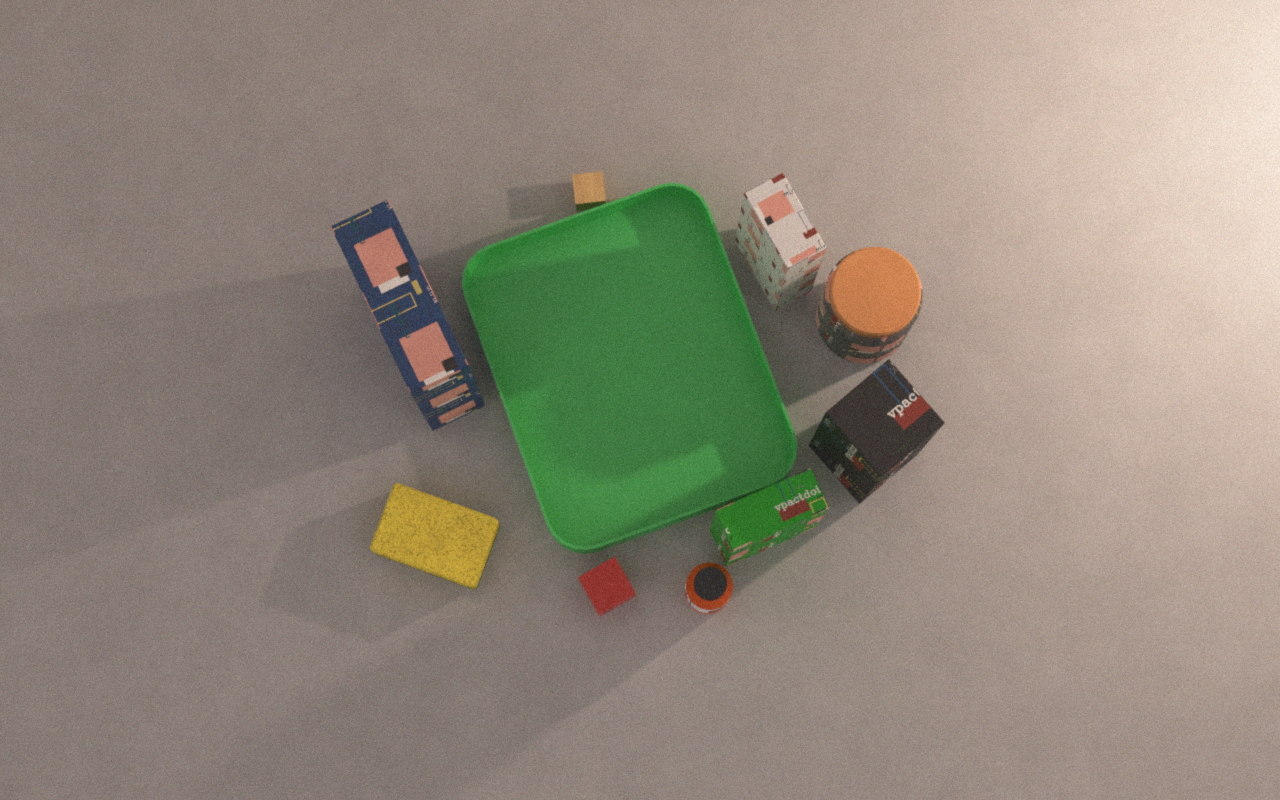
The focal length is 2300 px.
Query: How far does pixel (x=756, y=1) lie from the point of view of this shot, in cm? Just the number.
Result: 225
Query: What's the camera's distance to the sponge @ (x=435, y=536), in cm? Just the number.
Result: 212
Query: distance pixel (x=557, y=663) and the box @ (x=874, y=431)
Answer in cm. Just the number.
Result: 39
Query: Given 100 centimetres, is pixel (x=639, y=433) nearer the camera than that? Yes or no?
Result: no
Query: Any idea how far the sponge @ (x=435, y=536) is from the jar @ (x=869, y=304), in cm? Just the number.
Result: 45
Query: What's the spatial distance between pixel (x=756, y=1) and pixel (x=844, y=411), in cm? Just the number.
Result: 49
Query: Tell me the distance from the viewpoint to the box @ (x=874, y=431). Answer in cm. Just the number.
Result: 198
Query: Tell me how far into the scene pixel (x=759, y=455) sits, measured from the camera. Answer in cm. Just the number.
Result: 217
